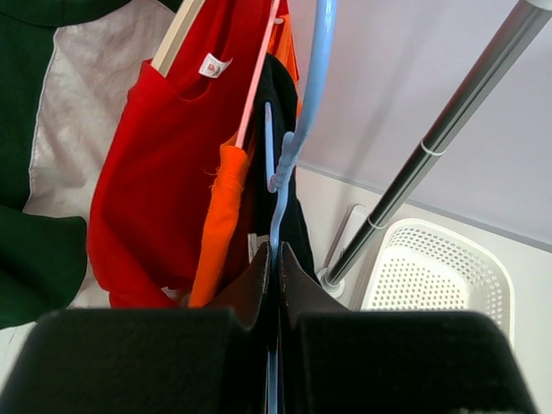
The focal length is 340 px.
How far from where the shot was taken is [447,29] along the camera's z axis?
1.502 feet

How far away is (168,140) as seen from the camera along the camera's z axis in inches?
10.17

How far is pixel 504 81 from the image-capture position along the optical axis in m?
0.492

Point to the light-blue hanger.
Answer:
(304, 129)

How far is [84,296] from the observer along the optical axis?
453mm

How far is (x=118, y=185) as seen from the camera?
0.225 metres

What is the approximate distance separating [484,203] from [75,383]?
817 millimetres

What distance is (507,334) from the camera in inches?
21.19

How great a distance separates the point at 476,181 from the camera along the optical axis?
26.11 inches

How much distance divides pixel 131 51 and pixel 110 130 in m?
0.102

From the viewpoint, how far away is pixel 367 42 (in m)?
0.503

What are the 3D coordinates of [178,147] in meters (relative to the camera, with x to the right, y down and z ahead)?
(-0.081, -0.050, 0.271)

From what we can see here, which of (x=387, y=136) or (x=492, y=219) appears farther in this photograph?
(x=492, y=219)

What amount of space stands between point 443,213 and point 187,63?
662mm

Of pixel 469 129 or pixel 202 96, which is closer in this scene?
pixel 202 96

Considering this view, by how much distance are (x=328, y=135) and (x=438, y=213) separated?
12.36 inches

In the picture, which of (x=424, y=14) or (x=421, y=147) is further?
(x=424, y=14)

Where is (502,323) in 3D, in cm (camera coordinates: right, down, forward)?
(37.4, 19.1, 55.8)
